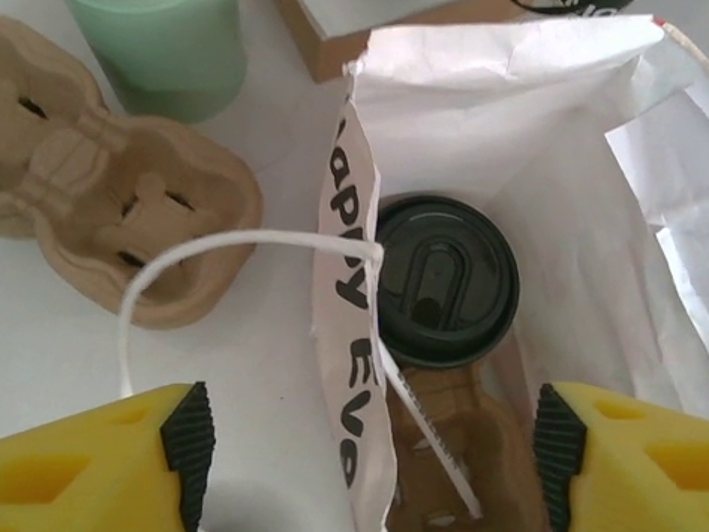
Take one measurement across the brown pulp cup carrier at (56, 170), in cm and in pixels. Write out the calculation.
Real size ≈ 10.1 cm
Edges: (14, 239), (101, 98)
Size in the image = √((101 - 14)² + (239 - 98)²) = 166 px
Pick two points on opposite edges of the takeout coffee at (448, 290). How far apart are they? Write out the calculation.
Real size ≈ 8.5 cm
Edges: (446, 199), (450, 368)
Size in the image = √((450 - 446)² + (368 - 199)²) = 169 px
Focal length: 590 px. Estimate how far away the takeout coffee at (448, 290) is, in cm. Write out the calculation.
Distance from the camera = focal length · real size / size in the image = 590 · 8.5 / 169 = 29.7 cm
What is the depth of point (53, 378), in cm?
37.2
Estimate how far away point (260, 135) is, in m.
0.449
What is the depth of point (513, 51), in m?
0.198
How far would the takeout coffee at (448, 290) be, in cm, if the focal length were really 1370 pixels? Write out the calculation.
Distance from the camera = focal length · real size / size in the image = 1370 · 8.5 / 169 = 68.9 cm
